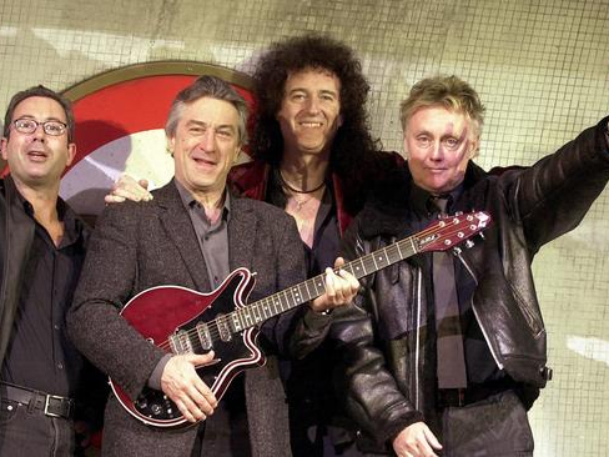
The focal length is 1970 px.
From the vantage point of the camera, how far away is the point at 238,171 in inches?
331

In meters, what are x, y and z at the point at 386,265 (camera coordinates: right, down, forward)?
(0.26, 0.12, 6.21)

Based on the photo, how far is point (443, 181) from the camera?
6841 millimetres

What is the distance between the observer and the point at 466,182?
700cm

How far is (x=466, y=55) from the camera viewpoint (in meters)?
9.64

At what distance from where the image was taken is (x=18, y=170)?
7.36 m

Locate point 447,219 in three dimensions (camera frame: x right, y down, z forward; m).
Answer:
(0.45, -0.03, 6.19)

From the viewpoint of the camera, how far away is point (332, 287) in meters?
6.04

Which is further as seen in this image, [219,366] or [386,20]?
[386,20]

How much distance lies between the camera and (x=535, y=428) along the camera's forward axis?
31.3 feet

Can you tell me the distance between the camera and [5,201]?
6975 millimetres

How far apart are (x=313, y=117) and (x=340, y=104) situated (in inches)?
11.3

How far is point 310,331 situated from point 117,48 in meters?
3.06

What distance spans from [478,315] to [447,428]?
403 mm

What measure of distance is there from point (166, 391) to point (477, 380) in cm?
116

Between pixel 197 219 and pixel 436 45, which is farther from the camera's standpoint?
pixel 436 45

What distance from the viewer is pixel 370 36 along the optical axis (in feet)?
31.1

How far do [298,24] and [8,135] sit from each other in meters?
2.27

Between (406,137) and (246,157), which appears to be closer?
(406,137)

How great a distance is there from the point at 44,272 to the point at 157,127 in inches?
83.1

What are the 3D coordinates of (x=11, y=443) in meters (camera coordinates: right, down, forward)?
(-0.96, 0.71, 6.46)
